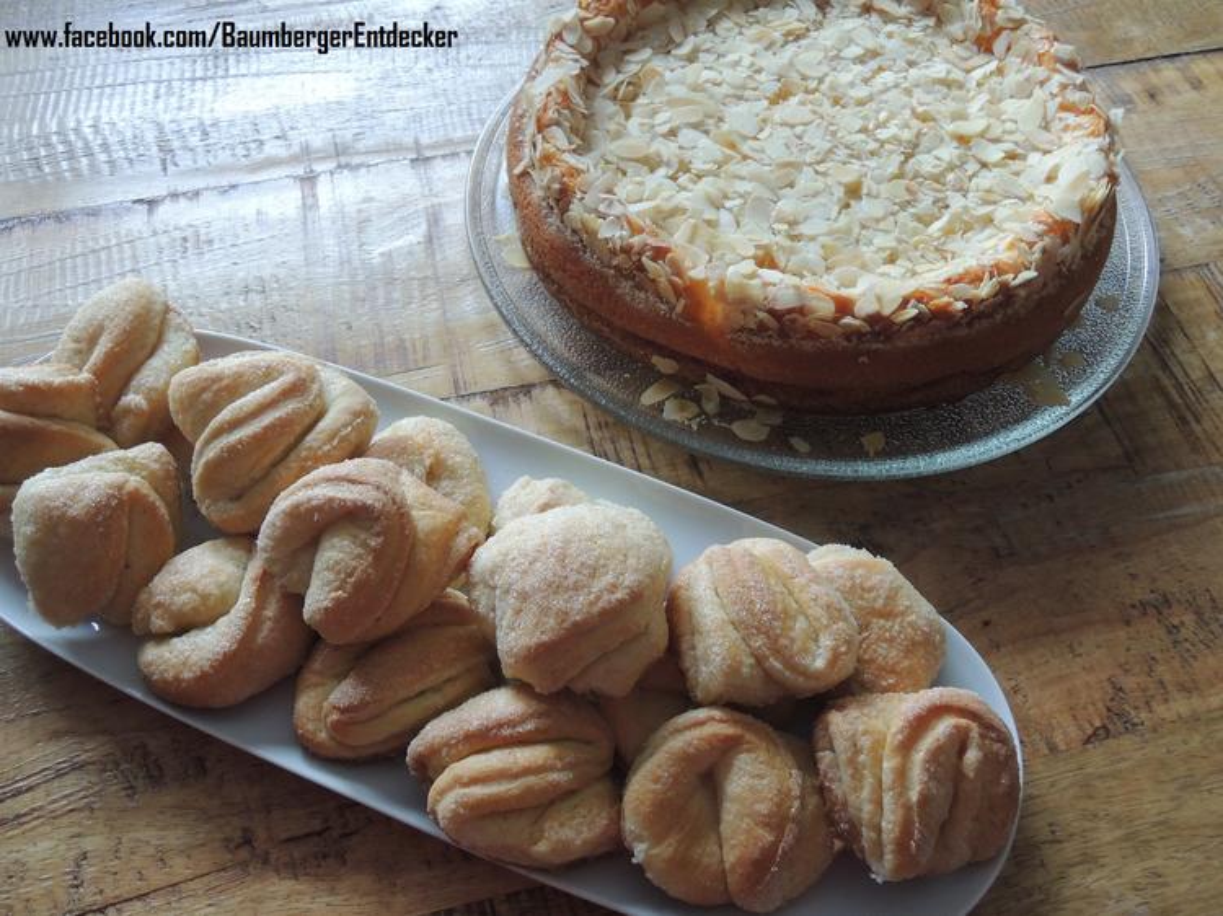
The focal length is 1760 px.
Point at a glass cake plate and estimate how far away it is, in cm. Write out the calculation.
Pixel: (824, 434)
Opposite edges: (506, 321), (1108, 385)
Apparent size = √((1108 - 506)² + (385 - 321)²) = 605 px
Real size ≈ 28.1 cm
Distance from the camera = focal length · real size / apparent size = 1760 · 28.1 / 605 = 81.7 cm
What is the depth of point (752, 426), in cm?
80.8
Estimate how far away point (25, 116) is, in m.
0.981
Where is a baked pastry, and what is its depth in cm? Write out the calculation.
Pixel: (364, 546)
Opposite edges: (260, 550), (480, 540)
Apparent size = √((480 - 260)² + (550 - 540)²) = 220 px
Real size ≈ 8.6 cm
Distance from the camera = focal length · real size / apparent size = 1760 · 8.6 / 220 = 68.8 cm
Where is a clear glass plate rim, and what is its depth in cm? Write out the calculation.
Pixel: (788, 460)
Opposite edges: (490, 299), (1091, 401)
Apparent size = √((1091 - 490)² + (401 - 299)²) = 610 px
Real size ≈ 27.5 cm
Distance from the camera = focal length · real size / apparent size = 1760 · 27.5 / 610 = 79.3 cm
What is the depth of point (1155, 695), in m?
0.746
